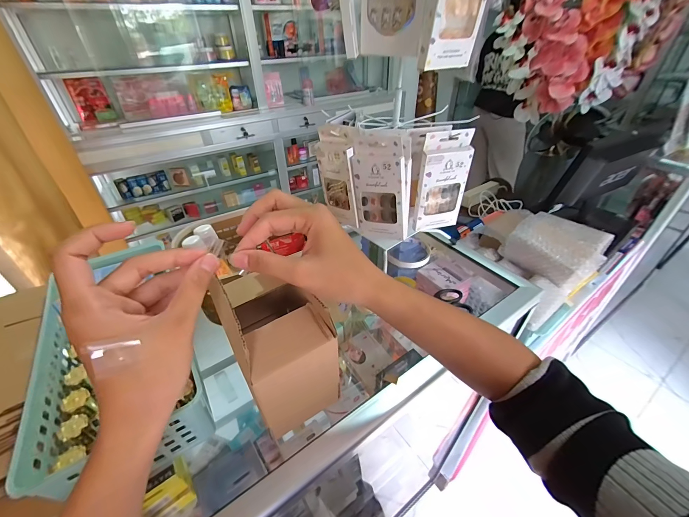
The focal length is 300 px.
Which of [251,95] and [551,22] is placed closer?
[551,22]

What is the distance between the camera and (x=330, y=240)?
228mm

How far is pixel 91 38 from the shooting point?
163.8 cm

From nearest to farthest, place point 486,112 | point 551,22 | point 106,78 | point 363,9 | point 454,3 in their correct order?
point 454,3, point 363,9, point 551,22, point 106,78, point 486,112

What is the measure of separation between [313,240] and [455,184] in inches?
10.86

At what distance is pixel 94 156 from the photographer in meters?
1.354

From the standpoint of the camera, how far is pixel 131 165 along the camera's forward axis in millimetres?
1464

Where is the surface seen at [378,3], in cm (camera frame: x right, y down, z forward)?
(3.7, -28.0, 32.5)

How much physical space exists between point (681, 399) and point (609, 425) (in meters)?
1.594

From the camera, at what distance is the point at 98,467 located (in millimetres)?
172

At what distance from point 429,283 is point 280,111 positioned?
1.528 meters

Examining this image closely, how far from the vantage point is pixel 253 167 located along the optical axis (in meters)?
1.744

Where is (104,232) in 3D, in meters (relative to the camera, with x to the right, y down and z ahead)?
(-0.153, -0.016, 0.188)

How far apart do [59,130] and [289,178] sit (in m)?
1.004

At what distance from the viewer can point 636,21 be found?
744 millimetres

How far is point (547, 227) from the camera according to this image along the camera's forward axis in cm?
66.3

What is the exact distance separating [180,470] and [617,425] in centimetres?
51.4

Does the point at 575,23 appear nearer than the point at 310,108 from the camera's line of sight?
Yes

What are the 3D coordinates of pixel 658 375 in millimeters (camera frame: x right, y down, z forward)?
(1449, 540, 1369)

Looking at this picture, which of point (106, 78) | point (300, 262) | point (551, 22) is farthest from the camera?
point (106, 78)

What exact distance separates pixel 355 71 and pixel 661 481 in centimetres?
239.8

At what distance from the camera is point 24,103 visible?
0.911 meters

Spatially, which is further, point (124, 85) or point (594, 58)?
point (124, 85)
